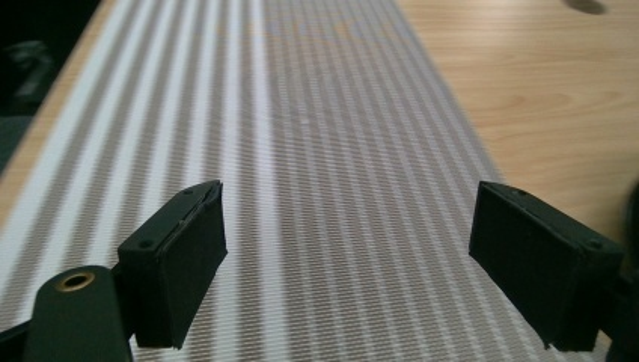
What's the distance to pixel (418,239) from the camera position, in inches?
7.4 inches
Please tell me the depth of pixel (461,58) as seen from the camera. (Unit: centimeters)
30.7 centimeters
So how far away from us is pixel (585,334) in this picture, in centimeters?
6.8 centimeters
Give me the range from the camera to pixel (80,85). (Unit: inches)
9.9 inches
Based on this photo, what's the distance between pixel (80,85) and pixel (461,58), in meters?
0.326 meters
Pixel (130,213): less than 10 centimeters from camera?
no
